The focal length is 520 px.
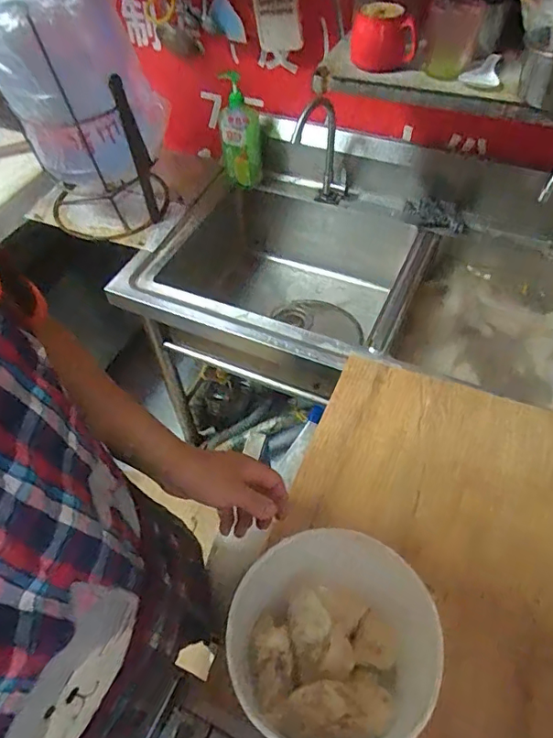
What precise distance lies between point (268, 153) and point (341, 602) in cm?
108.3

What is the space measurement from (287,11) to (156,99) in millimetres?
323

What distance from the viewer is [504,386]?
1.03 m

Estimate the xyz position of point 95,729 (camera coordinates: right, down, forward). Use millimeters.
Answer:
(-135, 269, 385)

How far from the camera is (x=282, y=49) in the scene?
3.728 ft

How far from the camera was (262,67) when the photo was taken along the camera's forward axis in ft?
3.90

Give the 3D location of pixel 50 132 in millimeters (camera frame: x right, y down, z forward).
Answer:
(-445, -467, 1016)

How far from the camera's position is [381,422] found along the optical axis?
859 mm

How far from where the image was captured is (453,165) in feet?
3.75

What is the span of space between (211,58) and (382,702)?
1315mm

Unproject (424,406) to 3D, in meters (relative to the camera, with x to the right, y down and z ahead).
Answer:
(0.250, 0.063, 0.871)

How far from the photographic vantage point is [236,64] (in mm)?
1190

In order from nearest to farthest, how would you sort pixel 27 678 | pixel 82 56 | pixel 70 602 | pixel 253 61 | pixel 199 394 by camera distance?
1. pixel 27 678
2. pixel 70 602
3. pixel 82 56
4. pixel 253 61
5. pixel 199 394

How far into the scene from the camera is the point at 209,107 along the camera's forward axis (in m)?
1.30

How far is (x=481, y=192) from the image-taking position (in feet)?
3.79

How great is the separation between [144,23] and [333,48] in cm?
54.0

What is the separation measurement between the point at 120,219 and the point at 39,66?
38.9 cm

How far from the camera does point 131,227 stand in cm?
122.8

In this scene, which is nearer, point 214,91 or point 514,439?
point 514,439

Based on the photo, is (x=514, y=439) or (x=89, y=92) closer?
(x=514, y=439)

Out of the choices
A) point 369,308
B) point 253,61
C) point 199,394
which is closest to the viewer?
point 253,61

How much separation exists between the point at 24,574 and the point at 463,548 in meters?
0.61

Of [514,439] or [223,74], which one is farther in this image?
[223,74]
